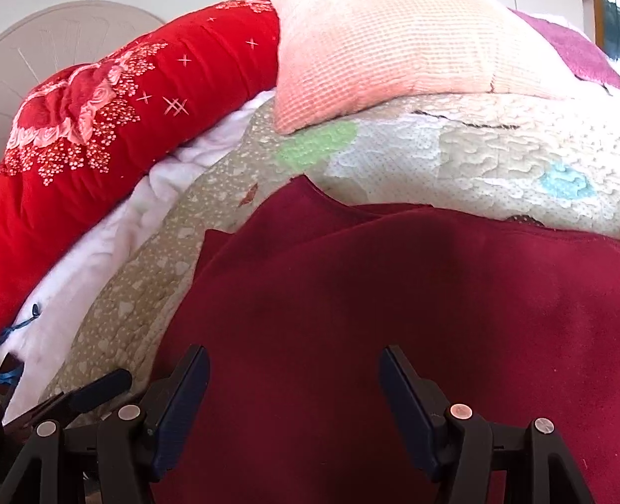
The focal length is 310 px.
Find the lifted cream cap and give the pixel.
I can't spot any lifted cream cap.

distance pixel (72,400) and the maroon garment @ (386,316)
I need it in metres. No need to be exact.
The estimated distance from the maroon garment @ (386,316) to pixel (72,400) is 0.22 metres.

